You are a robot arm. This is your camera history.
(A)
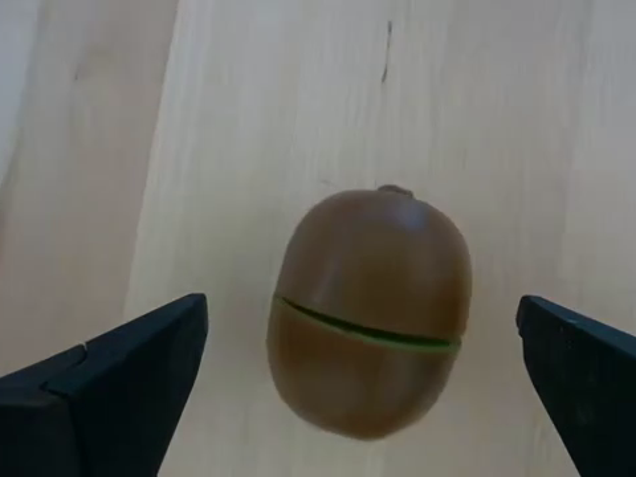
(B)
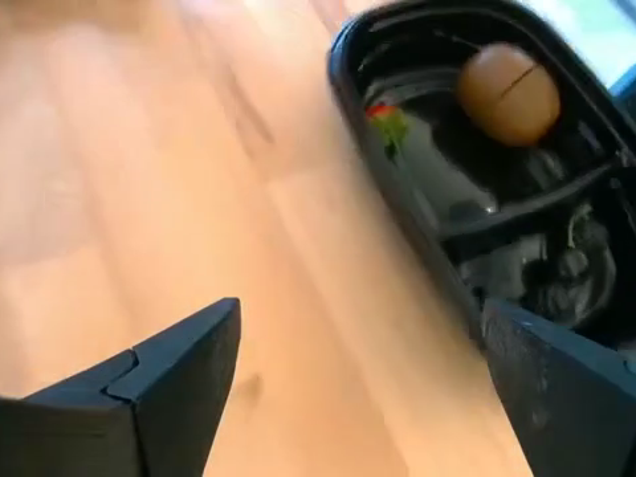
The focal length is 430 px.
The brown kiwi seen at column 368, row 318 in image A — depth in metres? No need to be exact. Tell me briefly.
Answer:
Looks like 0.09 m.
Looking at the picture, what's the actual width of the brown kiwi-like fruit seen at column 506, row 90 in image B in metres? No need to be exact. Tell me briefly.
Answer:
My estimate is 0.06 m.
